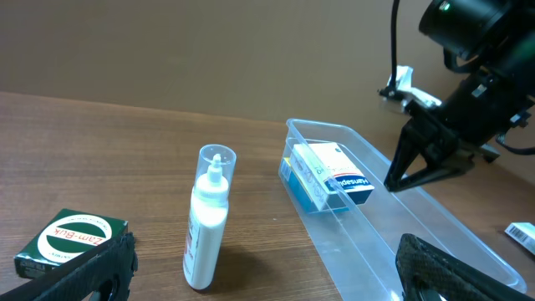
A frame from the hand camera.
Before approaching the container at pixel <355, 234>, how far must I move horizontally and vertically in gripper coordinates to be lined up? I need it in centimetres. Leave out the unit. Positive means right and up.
[8.8, -12.2]

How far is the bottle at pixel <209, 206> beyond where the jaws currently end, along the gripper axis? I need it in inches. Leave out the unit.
4.0

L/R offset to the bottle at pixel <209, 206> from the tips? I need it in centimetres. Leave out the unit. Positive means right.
-4.6

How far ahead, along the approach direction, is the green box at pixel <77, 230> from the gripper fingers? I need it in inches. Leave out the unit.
4.9

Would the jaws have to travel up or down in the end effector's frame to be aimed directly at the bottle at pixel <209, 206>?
down

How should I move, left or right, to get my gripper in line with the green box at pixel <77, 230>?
left

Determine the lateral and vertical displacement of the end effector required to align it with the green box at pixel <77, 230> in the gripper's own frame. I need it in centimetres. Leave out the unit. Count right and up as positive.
[-17.9, -10.6]

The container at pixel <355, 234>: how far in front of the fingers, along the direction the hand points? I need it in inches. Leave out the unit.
5.4

